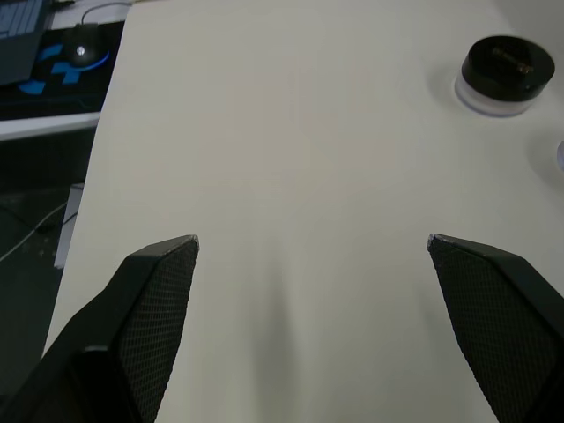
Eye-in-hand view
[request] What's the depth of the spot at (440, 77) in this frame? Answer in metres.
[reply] around 0.251 metres
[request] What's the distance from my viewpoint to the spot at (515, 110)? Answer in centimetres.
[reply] around 22.1 centimetres
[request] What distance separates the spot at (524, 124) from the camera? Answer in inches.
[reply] around 8.8 inches
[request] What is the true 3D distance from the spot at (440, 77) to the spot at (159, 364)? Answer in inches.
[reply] around 10.4 inches
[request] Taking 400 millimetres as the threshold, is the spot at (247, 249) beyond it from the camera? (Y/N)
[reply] N
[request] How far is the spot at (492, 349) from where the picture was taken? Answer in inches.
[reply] around 2.8 inches
